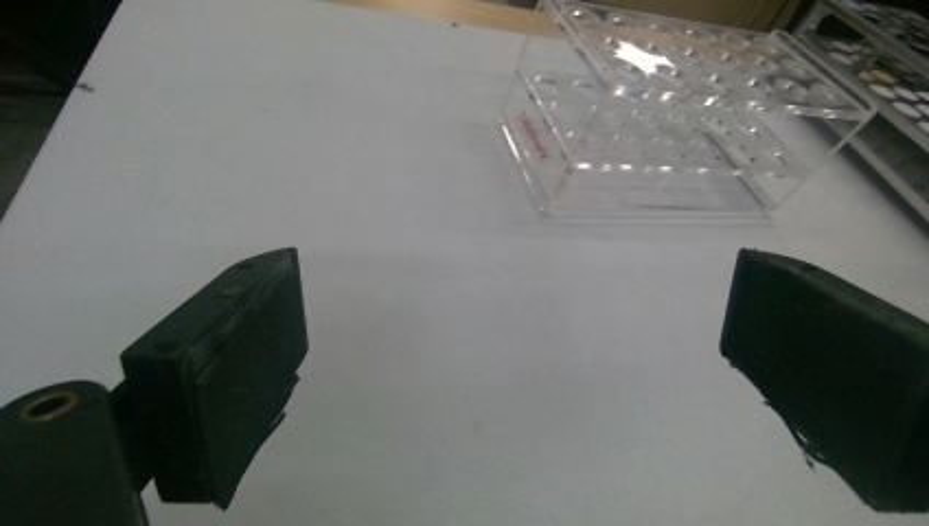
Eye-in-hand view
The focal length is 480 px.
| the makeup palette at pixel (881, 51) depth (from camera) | 34.1 centimetres |
